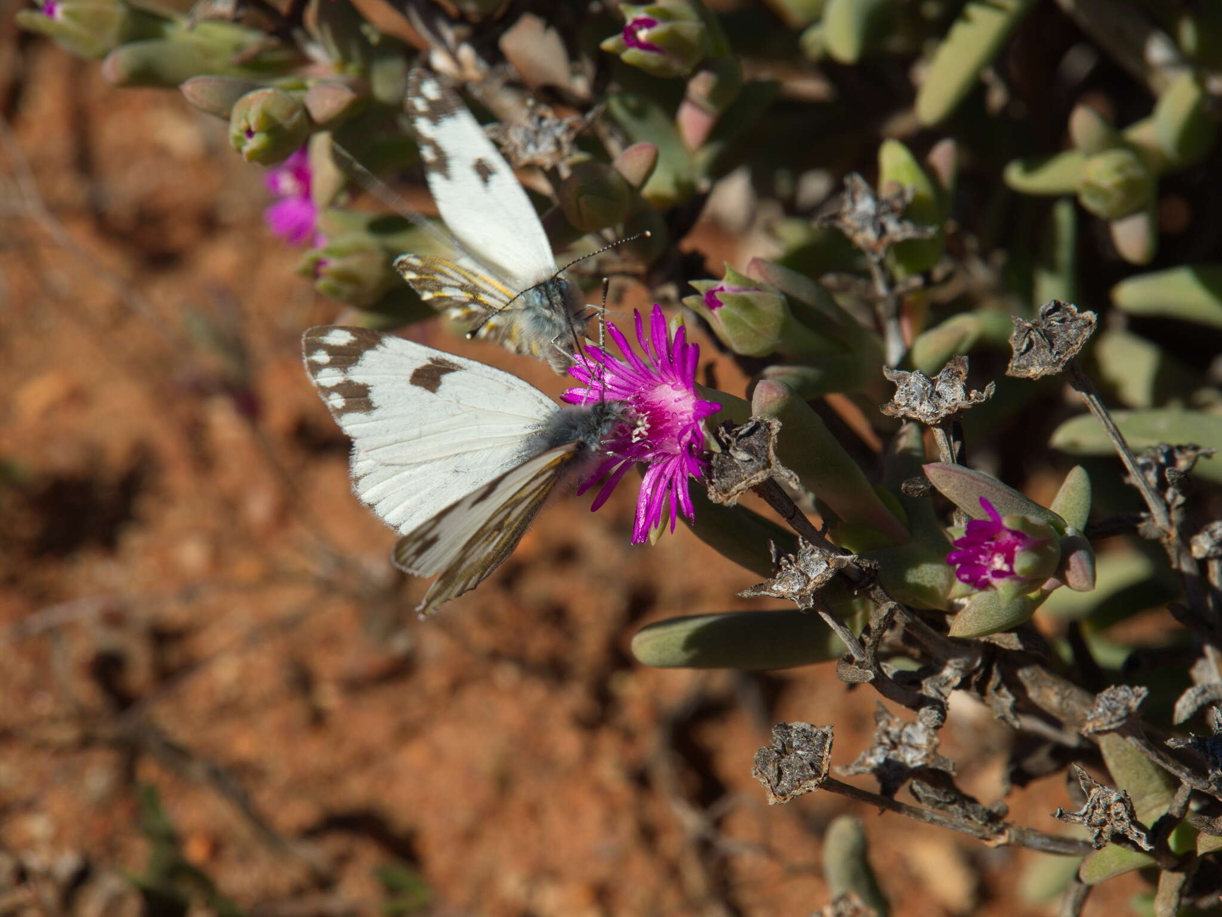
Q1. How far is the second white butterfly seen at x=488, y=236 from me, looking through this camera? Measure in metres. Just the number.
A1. 0.120

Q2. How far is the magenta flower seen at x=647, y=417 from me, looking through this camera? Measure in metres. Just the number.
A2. 0.109

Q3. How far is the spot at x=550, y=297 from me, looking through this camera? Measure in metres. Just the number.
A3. 0.116

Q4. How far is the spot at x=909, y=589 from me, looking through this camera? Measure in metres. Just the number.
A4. 0.103

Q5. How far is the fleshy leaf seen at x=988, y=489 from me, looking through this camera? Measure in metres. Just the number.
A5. 0.097

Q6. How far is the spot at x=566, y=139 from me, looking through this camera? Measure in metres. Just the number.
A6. 0.122

